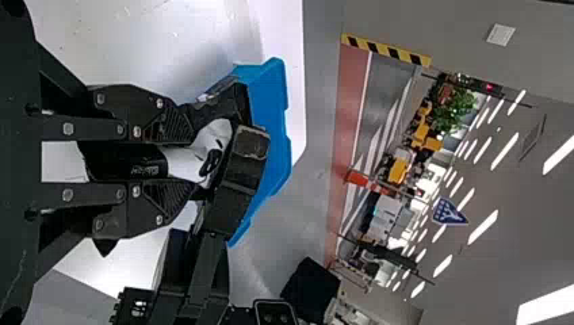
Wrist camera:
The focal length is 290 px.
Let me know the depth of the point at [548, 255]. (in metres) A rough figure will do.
Maybe 3.27 metres.
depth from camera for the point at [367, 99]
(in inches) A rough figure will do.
Looks like 164 inches.
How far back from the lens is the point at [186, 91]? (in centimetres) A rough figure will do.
Roughly 43 centimetres from the viewpoint.
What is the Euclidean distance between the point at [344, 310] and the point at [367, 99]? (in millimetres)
I'd say 5199 millimetres.
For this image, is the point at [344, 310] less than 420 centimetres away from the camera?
No
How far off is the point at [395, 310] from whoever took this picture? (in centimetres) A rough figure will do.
Depth: 651 centimetres.
